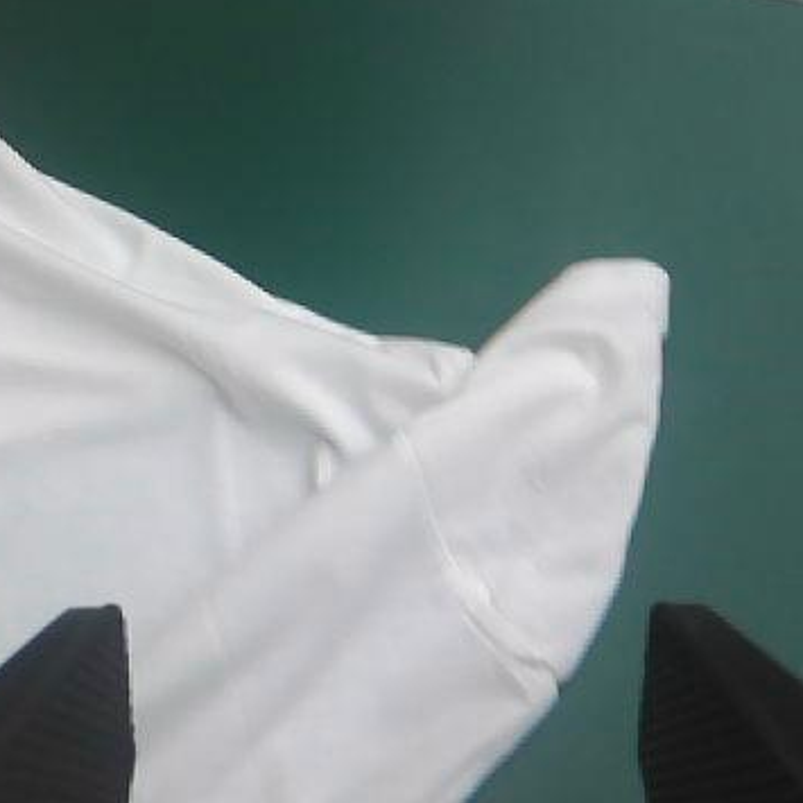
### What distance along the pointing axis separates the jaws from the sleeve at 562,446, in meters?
0.326m ahead.

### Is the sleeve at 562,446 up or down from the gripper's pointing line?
It's down in the gripper's frame.

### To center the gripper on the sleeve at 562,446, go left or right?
The sleeve at 562,446? right.

